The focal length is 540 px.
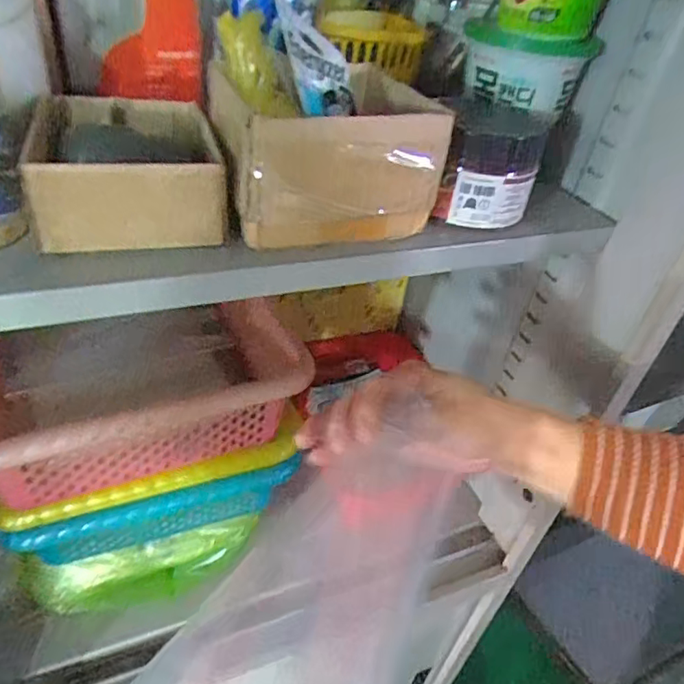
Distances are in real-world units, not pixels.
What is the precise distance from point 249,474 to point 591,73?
17.32 inches

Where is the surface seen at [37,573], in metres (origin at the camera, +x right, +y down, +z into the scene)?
(-0.273, 0.207, 0.486)

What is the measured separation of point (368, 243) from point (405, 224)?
2.7 centimetres

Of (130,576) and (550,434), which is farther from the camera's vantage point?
(130,576)

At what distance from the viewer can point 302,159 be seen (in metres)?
0.30

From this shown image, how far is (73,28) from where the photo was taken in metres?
0.40

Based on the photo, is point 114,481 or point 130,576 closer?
point 114,481

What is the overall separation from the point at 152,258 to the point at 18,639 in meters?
0.41

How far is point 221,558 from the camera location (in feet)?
1.80

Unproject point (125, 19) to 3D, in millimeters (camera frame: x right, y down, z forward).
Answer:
(-163, -243, 410)

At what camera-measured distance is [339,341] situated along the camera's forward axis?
0.79m

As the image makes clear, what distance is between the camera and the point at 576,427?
0.34 meters

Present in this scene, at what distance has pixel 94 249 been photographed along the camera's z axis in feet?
1.01

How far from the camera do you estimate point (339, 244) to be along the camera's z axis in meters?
0.35

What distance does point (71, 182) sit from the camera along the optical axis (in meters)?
0.28

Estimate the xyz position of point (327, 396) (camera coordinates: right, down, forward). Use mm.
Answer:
(-19, 71, 713)

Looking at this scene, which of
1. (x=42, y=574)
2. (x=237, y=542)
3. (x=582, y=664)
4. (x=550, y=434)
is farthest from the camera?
(x=582, y=664)

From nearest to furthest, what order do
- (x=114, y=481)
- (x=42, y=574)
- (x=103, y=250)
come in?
1. (x=103, y=250)
2. (x=114, y=481)
3. (x=42, y=574)

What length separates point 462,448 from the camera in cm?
33.7

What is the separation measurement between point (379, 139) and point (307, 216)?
60 mm

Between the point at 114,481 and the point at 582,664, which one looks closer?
the point at 114,481

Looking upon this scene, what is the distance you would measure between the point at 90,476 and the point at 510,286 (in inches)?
17.38

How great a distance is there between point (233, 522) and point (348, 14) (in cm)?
49.0
